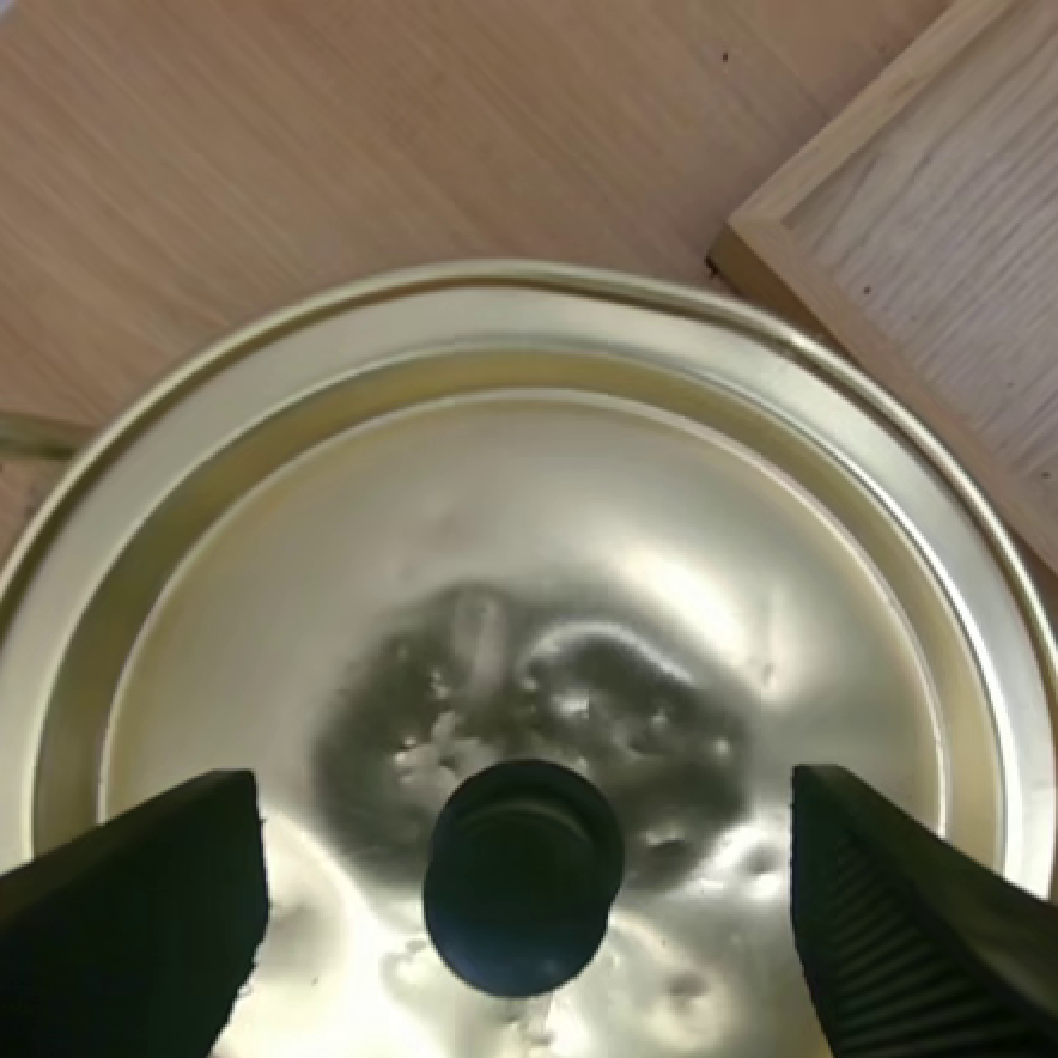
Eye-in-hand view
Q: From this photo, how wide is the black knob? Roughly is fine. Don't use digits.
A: Two centimetres.
